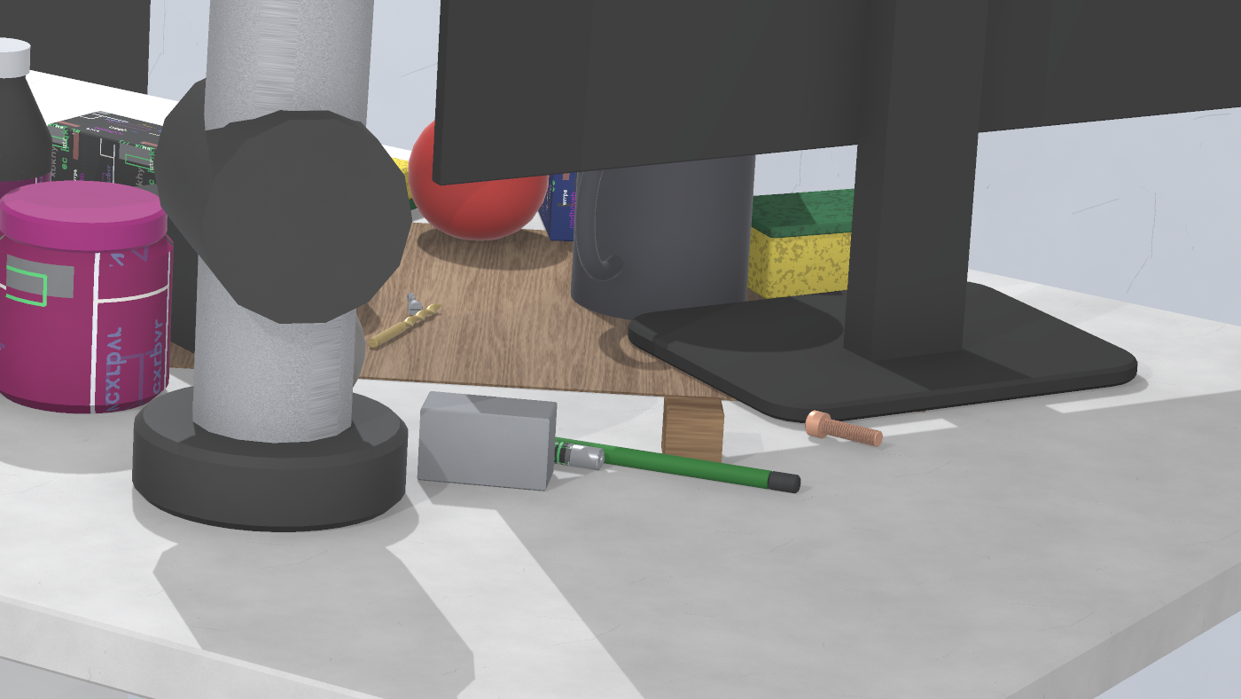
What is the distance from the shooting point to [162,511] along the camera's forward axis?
8.248ft

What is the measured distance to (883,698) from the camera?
2.331 meters

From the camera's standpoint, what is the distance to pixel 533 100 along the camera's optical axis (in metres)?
2.652

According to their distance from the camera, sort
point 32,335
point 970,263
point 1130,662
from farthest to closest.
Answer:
point 970,263 → point 32,335 → point 1130,662

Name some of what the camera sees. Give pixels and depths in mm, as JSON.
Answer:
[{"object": "block", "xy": [487, 441], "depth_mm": 2569}, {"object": "bolt", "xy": [413, 304], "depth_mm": 2830}]

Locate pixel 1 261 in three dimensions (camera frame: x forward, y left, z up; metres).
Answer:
(2.639, 0.294, 0.042)

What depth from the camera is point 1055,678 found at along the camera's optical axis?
7.827 feet

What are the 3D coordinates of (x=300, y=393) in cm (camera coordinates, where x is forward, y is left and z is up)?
(250.2, 14.4, -2.0)

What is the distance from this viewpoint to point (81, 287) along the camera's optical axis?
262.3cm

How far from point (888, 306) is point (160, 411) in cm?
41.1

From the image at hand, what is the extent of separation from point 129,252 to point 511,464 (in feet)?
0.708

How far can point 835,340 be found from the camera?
9.181 ft

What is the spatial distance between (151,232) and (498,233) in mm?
358

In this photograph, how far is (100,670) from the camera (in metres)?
2.370

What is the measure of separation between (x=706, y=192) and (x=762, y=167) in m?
0.462

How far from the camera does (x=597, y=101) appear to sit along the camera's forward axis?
2671mm

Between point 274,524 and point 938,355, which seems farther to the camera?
point 938,355

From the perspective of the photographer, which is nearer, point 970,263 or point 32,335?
point 32,335
